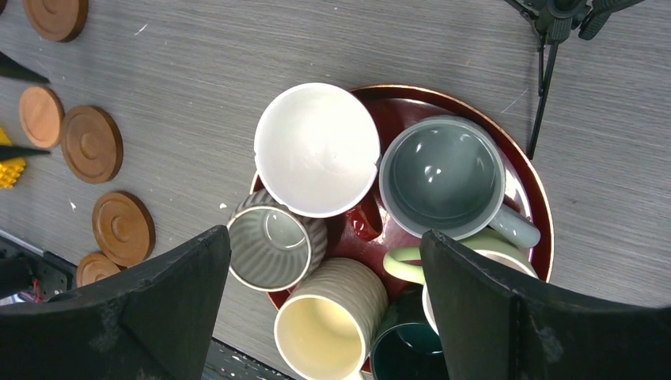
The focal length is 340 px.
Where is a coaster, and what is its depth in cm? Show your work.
Location: (92, 144)
Endpoints: (91, 106), (91, 183)
Size in pixels = 183 - 106 = 77 px
Real size ≈ 10.8 cm
Distance from the camera = focal length × real size / size in pixels = 340 × 10.8 / 77 = 47.7 cm
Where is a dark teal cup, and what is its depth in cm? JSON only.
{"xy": [406, 352], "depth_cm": 35.1}
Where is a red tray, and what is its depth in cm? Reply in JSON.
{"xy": [399, 104], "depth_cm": 32.8}
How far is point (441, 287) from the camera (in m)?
0.124
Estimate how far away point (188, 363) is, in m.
0.106
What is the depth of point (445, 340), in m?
0.118
